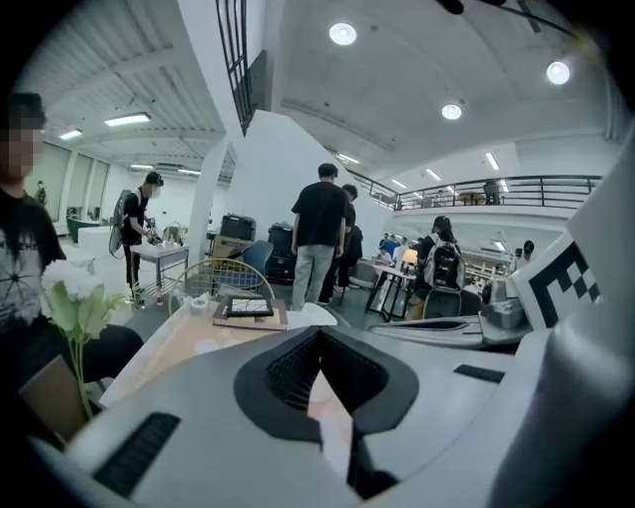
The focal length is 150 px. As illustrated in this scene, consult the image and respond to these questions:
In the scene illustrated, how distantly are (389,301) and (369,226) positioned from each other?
2.180m

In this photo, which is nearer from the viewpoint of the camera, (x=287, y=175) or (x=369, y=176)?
(x=287, y=175)

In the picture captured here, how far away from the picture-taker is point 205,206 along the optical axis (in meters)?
1.911

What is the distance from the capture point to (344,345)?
0.077m

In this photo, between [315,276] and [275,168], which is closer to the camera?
[315,276]

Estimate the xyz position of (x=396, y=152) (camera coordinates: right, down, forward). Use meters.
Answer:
(3.052, -3.923, 4.740)

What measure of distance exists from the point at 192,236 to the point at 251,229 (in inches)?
36.89

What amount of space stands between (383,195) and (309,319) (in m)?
6.004

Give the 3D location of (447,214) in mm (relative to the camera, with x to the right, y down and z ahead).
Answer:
(3834, -1174, 3540)

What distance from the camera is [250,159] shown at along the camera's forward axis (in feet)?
8.628

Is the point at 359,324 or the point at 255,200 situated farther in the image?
the point at 255,200

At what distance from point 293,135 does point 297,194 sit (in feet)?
4.689

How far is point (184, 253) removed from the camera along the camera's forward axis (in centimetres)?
163.4

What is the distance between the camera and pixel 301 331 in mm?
95

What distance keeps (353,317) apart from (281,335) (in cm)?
217.5

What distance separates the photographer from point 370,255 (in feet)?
13.061

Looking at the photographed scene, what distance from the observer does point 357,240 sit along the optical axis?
2502 mm

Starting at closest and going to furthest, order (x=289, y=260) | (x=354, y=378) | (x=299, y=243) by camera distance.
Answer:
(x=354, y=378) → (x=299, y=243) → (x=289, y=260)

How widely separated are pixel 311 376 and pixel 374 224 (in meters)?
4.334

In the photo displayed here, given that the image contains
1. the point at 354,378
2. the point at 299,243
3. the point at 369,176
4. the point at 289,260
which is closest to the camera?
the point at 354,378

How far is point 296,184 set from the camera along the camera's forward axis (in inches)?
116.70

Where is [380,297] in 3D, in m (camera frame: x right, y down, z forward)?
(1.202, 0.837, 2.674)

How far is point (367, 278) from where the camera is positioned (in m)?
2.163
